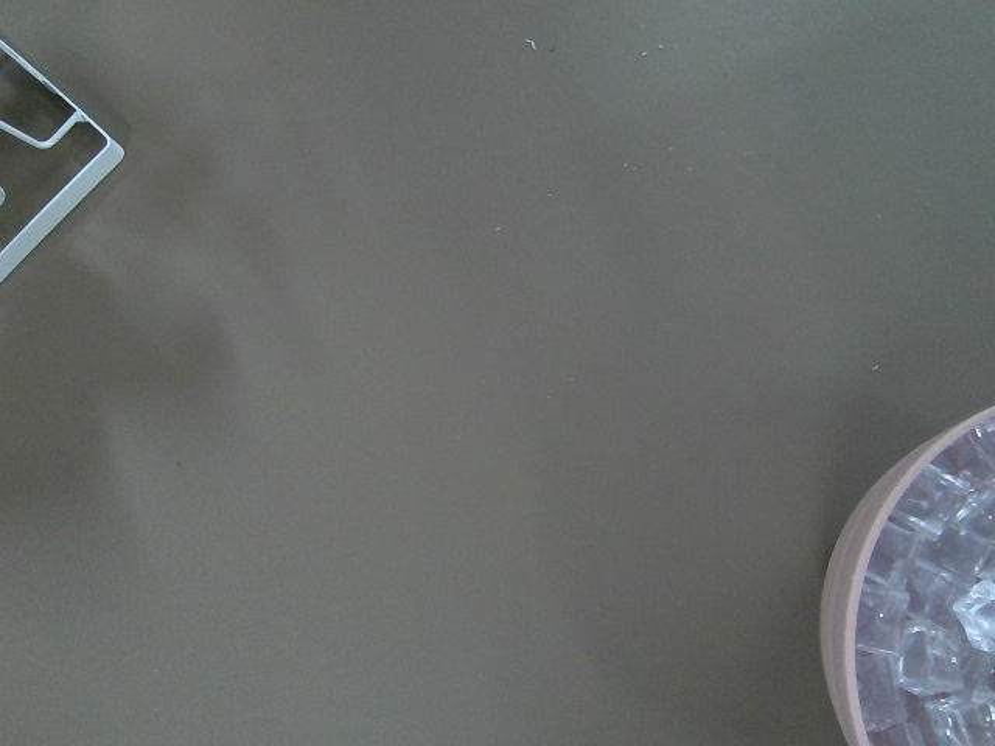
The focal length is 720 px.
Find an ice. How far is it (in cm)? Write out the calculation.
Position in the image: (975, 610)
Edges: (974, 586), (974, 645)
Size in the image = 645 - 586 = 59 px
Real size ≈ 2.3 cm
Distance = focal length · real size / size in the image = 720 · 2.3 / 59 = 28.1 cm
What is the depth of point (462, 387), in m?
0.36
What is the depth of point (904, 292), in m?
0.36
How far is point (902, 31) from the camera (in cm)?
38.5
